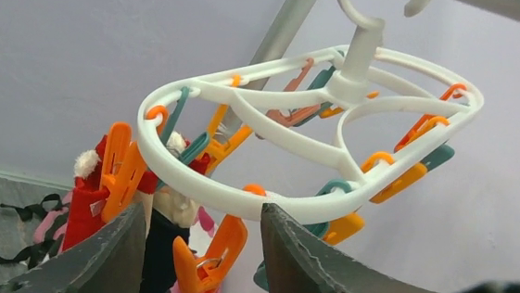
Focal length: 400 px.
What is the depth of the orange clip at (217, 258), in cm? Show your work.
Actual size ≈ 3.2 cm
Opposite edges: (177, 277), (242, 248)
Apparent size = √((242 - 177)² + (277 - 248)²) = 71 px
Distance = focal length × actual size / apparent size = 400 × 3.2 / 71 = 18.0 cm
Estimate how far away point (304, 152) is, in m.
0.207
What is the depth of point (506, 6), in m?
0.161
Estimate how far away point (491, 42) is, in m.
0.426
